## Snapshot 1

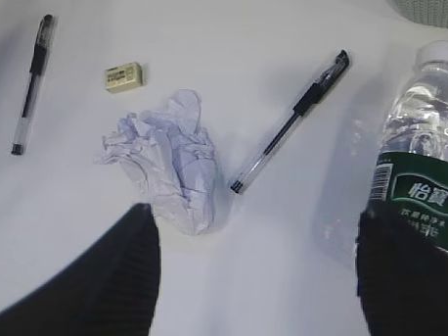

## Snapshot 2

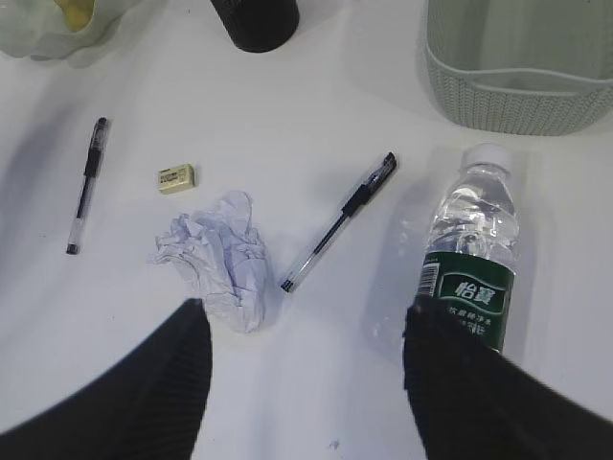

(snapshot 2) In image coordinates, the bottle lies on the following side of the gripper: right.
